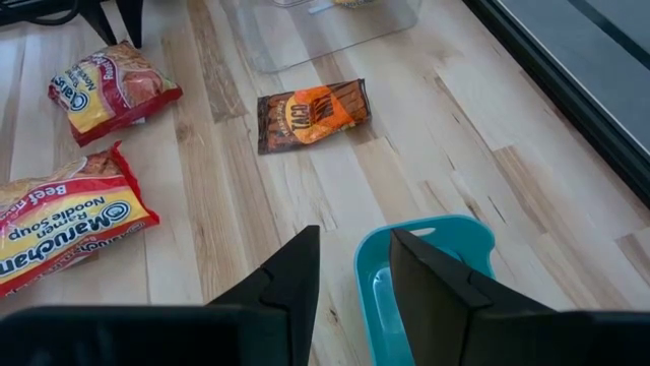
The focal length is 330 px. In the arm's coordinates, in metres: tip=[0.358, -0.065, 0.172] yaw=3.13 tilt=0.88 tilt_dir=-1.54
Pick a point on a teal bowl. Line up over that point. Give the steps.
Teal bowl: pixel (384, 313)
Going straight down, the gripper lands at: (349, 318)
Offset right in the picture ≈ 0.028 m
Offset up in the picture ≈ 0.003 m
Picture right, in the arm's axes = (cos(yaw), sin(yaw)) = (cos(3.13), sin(3.13)) = (-1.000, 0.012)
Picture up, in the arm's axes = (-sin(yaw), cos(yaw)) = (-0.012, -1.000)
Move = offset right × picture right + offset up × picture up = 0.028 × (-1.000, 0.012) + 0.003 × (-0.012, -1.000) = (-0.028, -0.003) m
Goal = tip + move = (0.358, -0.065) + (-0.028, -0.003) = (0.330, -0.068) m
Length of the move = √((-0.028)² + (-0.003)²) = 0.028 m
Lined up before moving (within 0.02 m)? 0.028 ≥ 0.02, so no
